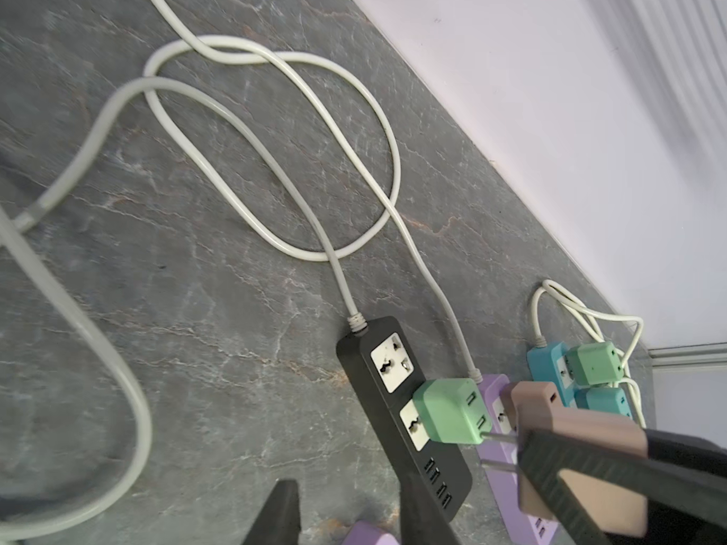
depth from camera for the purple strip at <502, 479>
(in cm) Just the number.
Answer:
35.5
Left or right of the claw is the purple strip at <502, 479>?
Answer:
right
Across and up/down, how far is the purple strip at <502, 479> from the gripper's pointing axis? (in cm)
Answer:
16.1 right, 22.4 down
